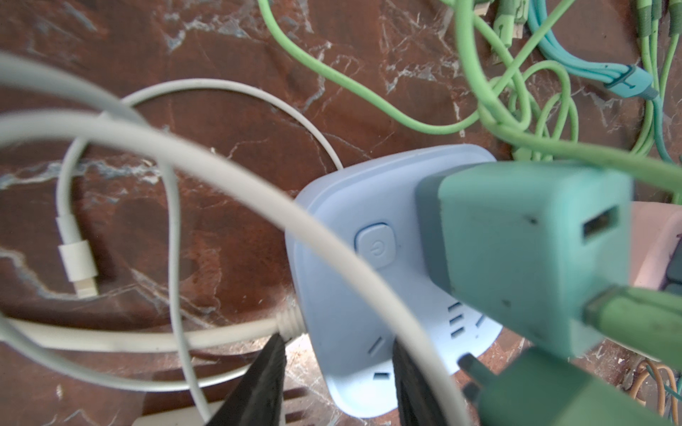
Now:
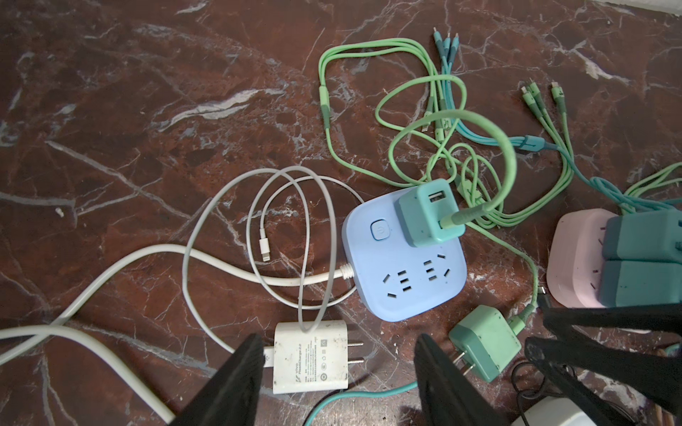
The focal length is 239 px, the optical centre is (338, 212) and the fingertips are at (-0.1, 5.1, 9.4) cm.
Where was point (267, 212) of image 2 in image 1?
[81, 169]
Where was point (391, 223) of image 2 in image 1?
[401, 233]
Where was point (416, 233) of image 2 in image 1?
[482, 296]
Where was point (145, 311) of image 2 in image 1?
out of view
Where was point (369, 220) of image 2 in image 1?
[354, 221]
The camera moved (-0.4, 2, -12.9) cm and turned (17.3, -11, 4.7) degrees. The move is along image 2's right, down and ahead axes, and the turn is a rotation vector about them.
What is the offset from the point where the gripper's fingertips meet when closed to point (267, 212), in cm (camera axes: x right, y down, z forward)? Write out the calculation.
In image 1: (81, 169)
Lens distortion: small
With the camera's turn undone = (81, 169) rotated by (-17.3, 11, -4.7) degrees = (164, 259)
Disparity in x = 164 - 267 = -103 px
Pixels from centre = 164 - 338 = -174 px
Depth = (focal length · move right - pixels from centre · move ahead) / disparity = (239 · (-0.4) - (-174) · (-12.9)) / (-103) = (-95.6 - 2244.6) / (-103) = -2340.2 / (-103) = 22.7 cm
Right of the camera = (x - centre x) · depth / focal length = (267 - 338) · 22.7 / 239 = -6.7 cm
Down from the camera = (y - centre y) · depth / focal length = (212 - 212) · 22.7 / 239 = 0.0 cm
Offset = (right, down, depth) - fingertips = (-6.7, 0.0, 22.7) - (-0.1, 5.1, 9.4) = (-6.6, -5.1, 13.3) cm
If I closed now, would that point be between the fingertips? no
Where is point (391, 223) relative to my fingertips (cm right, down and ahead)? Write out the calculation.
In image 1: (401, 233)
Lens distortion: small
With the camera's turn undone = (401, 233) rotated by (-17.3, 11, -4.7) degrees = (466, 307)
Disparity in y = 307 - 223 = 84 px
Pixels from centre = 307 - 212 = 95 px
Depth = (focal length · move down - pixels from centre · move ahead) / disparity = (239 · 2 - 95 · (-12.9)) / 84 = (478 - (-1225.5)) / 84 = 1703.5 / 84 = 20.3 cm
Right of the camera = (x - centre x) · depth / focal length = (391 - 338) · 20.3 / 239 = 4.5 cm
Down from the camera = (y - centre y) · depth / focal length = (223 - 212) · 20.3 / 239 = 0.9 cm
Offset = (right, down, depth) - fingertips = (4.5, 0.9, 20.3) - (-0.1, 5.1, 9.4) = (4.6, -4.2, 10.9) cm
If I closed now, would that point be between the fingertips? no
